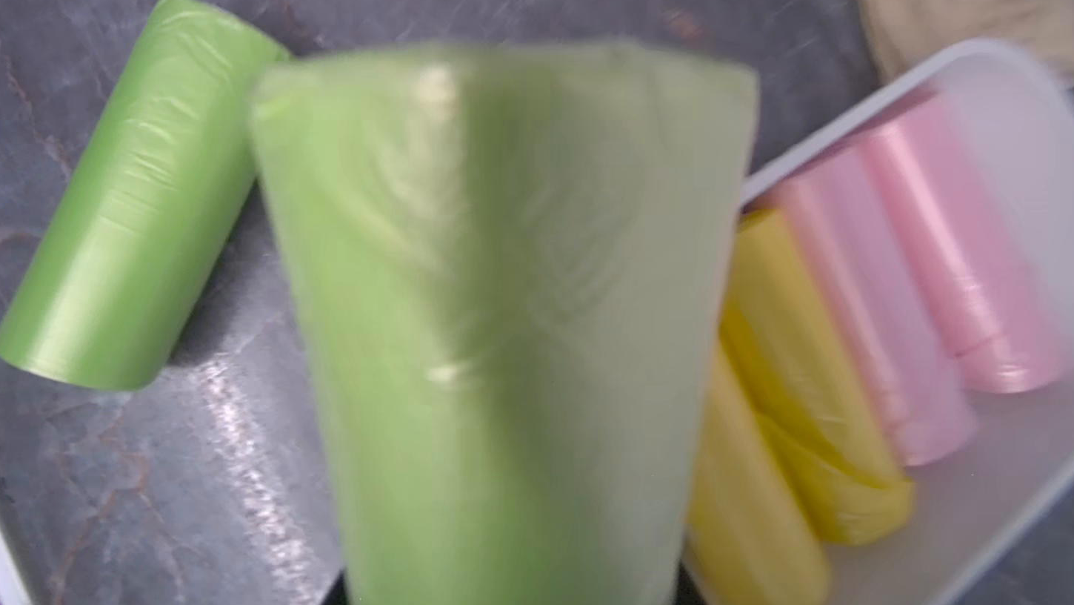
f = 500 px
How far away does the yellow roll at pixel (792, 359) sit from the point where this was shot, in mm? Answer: around 197 mm
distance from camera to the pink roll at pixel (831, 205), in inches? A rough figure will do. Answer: around 8 in
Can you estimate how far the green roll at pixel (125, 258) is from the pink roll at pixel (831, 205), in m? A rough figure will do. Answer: around 0.27 m
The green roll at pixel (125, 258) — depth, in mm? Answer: around 163 mm
